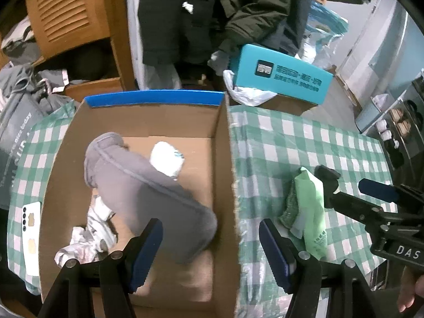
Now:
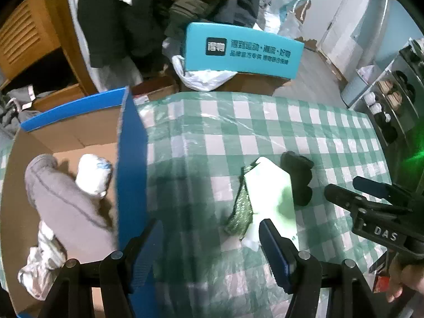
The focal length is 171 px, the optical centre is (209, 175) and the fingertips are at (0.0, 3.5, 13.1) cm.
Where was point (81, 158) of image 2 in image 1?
[156, 145]
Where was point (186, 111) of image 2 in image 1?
[249, 121]
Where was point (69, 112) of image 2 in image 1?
[152, 98]
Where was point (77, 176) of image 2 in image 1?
[151, 161]
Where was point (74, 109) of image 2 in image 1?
[158, 97]
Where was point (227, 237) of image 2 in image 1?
[280, 226]
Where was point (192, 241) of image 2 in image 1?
[256, 227]
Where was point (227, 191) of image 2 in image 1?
[279, 190]
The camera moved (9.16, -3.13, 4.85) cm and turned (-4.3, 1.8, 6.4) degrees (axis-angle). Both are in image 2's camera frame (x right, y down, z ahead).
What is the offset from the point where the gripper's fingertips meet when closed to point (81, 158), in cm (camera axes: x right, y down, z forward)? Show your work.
Match in image 1: (156, 145)
Lens distortion: too large to triangulate
Depth by eye ≈ 19.7 cm
Right of the camera ≈ -18.7 cm
Down from the camera ≈ -2.4 cm
From the fingertips = (right, down, depth) - fingertips = (-18.7, -2.4, 19.7) - (0.0, 3.5, 13.1) = (-18.7, -5.9, 6.6) cm
Between the fingers? no
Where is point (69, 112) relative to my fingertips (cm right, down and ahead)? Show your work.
Match in image 1: (152, 98)
Lens distortion: too large to triangulate
Depth by eye ≈ 15.7 cm
Right of the camera ≈ -18.5 cm
Down from the camera ≈ -8.4 cm
From the fingertips = (right, down, depth) - fingertips = (-18.5, -8.4, 15.7) - (0.0, 3.5, 13.1) = (-18.5, -11.9, 2.6) cm
Between the fingers? no
